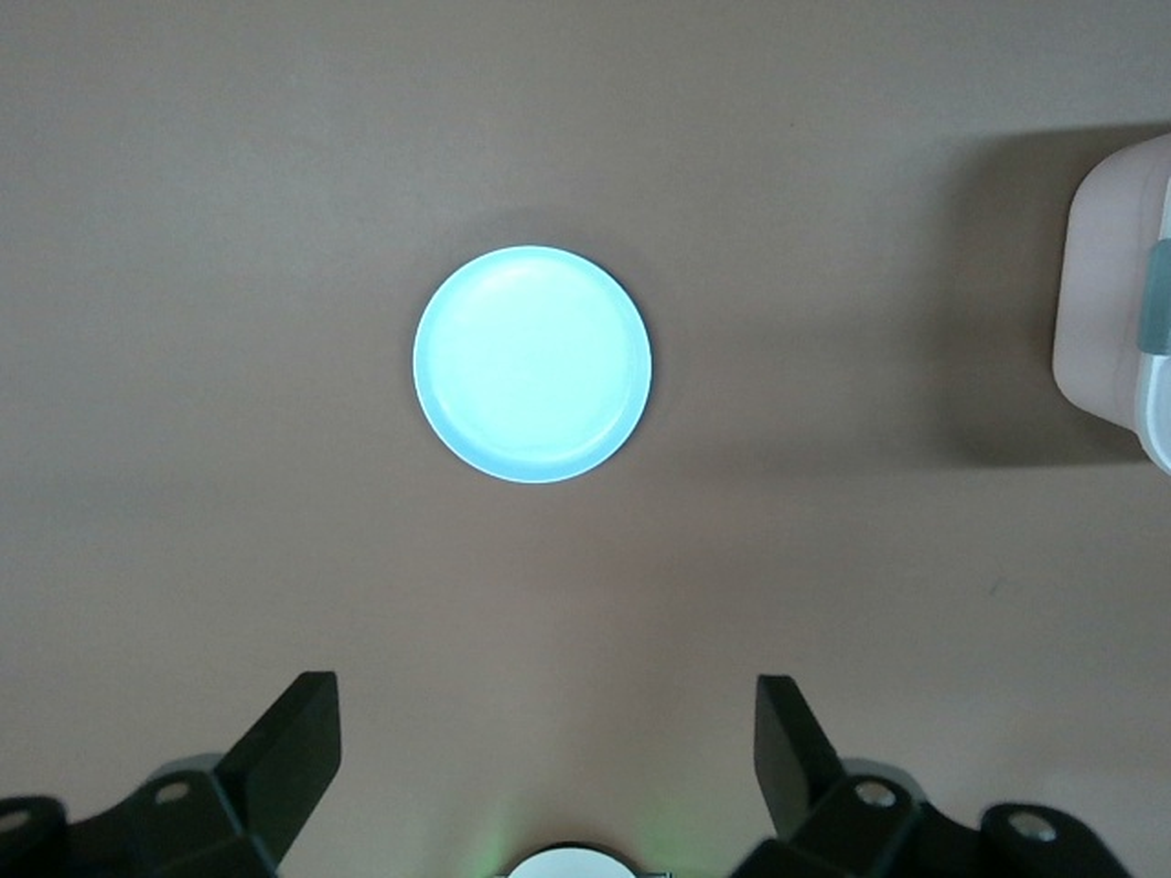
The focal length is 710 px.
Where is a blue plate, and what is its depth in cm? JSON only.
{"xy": [531, 342], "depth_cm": 56.2}
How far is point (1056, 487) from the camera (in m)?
0.58
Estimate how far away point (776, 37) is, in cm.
50.4
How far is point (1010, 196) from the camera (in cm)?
52.8
